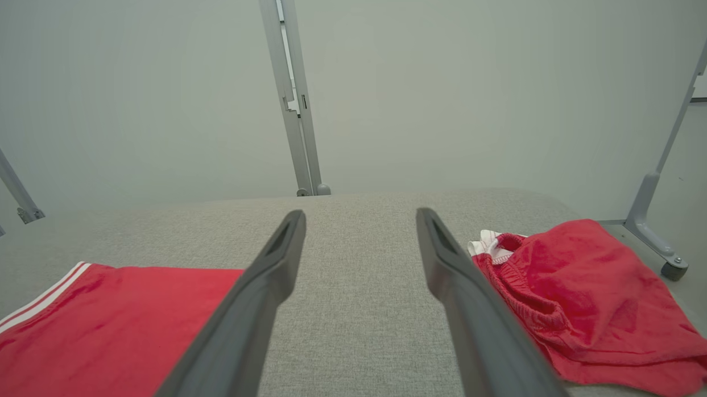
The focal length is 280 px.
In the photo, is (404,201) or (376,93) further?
(376,93)

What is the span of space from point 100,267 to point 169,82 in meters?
0.60

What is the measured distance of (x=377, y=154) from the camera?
795 mm

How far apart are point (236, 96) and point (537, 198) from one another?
72.3cm

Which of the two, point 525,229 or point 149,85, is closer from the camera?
point 525,229

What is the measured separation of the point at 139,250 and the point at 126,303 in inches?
6.29

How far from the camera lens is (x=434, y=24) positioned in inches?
24.98

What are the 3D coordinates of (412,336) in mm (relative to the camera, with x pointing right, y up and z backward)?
(51, -122, -247)

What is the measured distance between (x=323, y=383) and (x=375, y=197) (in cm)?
31.2

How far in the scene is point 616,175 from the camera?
774 mm

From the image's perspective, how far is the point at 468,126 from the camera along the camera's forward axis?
2.428 ft

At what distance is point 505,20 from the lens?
62.1 cm

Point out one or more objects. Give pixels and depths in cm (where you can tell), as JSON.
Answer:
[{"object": "frame leg", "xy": [646, 191], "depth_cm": 77.2}, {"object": "small caster", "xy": [674, 270]}]

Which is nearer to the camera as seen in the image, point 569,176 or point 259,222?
point 259,222

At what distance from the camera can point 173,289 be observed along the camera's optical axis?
11.25 inches

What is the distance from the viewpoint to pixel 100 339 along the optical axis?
0.23 metres

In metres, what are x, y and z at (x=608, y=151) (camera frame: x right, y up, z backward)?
(0.694, 0.127, -0.744)

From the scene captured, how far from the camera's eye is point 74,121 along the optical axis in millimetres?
782
